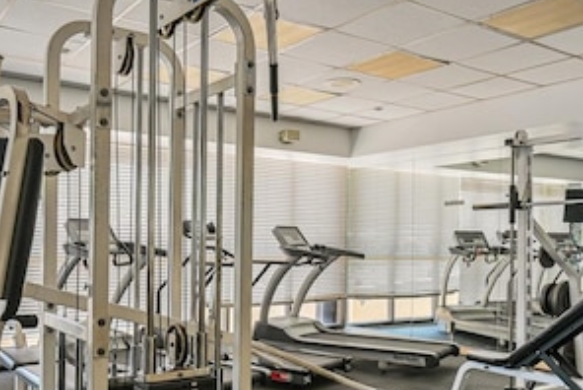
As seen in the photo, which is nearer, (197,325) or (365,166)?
(197,325)

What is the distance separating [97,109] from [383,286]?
289 inches

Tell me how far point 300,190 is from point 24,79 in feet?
12.2

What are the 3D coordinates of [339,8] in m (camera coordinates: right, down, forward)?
(0.29, -1.17, 4.32)

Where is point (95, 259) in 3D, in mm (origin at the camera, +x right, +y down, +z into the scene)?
(-550, 180, 1729)

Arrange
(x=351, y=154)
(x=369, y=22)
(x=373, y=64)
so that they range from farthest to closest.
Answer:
(x=351, y=154)
(x=373, y=64)
(x=369, y=22)

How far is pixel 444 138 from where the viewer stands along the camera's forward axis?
7.13 metres

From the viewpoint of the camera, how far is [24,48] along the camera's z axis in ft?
16.1

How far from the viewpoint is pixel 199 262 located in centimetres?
213

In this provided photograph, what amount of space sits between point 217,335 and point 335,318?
266 inches

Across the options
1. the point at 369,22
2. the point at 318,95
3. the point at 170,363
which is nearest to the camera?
the point at 170,363

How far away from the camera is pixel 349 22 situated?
15.0 feet

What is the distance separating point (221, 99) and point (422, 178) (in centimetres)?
659

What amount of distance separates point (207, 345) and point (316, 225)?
6.35 m

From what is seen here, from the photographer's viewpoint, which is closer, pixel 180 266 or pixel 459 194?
pixel 180 266

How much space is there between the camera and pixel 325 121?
7813mm

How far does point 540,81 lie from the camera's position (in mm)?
6029

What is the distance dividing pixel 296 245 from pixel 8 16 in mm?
2728

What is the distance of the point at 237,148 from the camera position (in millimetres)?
2051

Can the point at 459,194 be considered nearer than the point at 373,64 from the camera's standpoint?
No

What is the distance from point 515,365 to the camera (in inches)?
154

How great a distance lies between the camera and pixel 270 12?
1761mm

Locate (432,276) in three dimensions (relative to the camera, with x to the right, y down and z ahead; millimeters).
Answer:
(1933, 1165, 8951)
